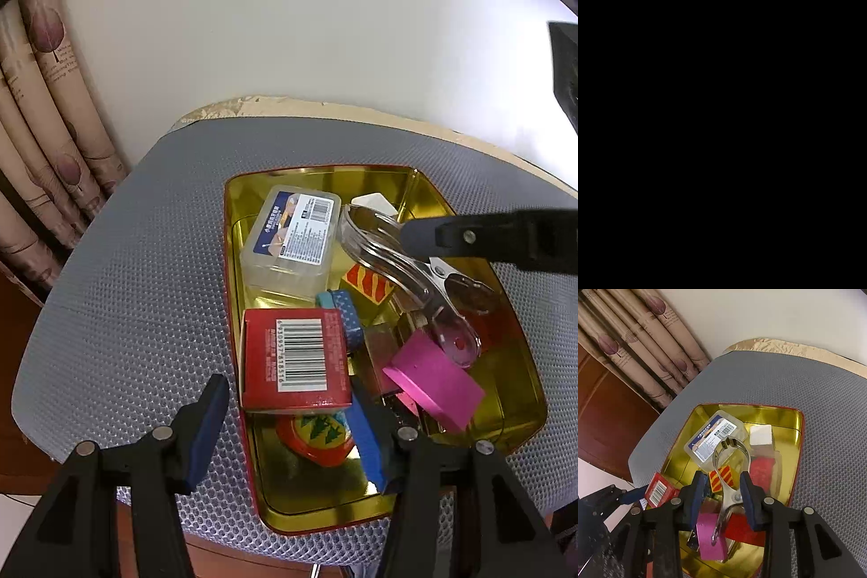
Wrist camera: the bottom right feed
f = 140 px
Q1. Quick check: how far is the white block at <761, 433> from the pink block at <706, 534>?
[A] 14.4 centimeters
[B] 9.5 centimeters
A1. A

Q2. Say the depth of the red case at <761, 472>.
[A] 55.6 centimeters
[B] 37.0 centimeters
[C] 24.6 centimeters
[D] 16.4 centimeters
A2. D

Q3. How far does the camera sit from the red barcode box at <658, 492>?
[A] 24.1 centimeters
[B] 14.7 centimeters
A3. B

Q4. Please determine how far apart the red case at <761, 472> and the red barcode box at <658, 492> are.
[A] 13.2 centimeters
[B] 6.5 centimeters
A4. A

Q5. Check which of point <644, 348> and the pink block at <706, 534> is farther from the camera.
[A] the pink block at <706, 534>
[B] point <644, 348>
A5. B

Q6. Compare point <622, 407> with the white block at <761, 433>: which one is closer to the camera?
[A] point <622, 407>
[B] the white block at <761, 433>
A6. B

